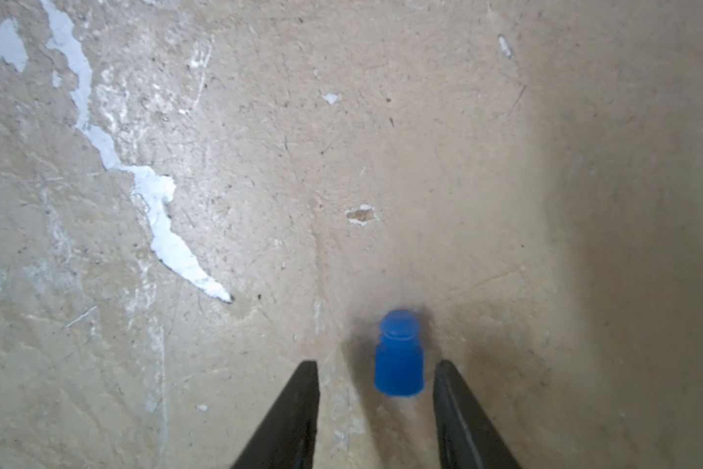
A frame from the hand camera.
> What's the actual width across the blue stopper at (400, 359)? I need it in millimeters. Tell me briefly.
Roughly 15 mm.
